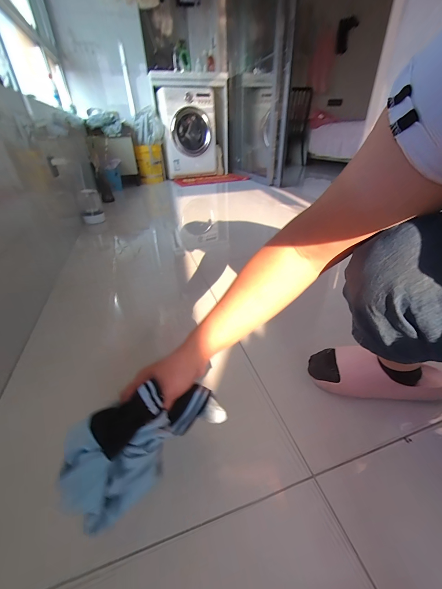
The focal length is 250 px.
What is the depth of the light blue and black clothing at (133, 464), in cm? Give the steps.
Edge pixels: (67, 508), (199, 384)
True size ≈ 23.0 cm
Size in pixels = sqrt((199 - 67)^2 + (508 - 384)^2) = 181 px
Depth = focal length * true size / size in pixels = 250 * 23.0 / 181 = 31.8 cm
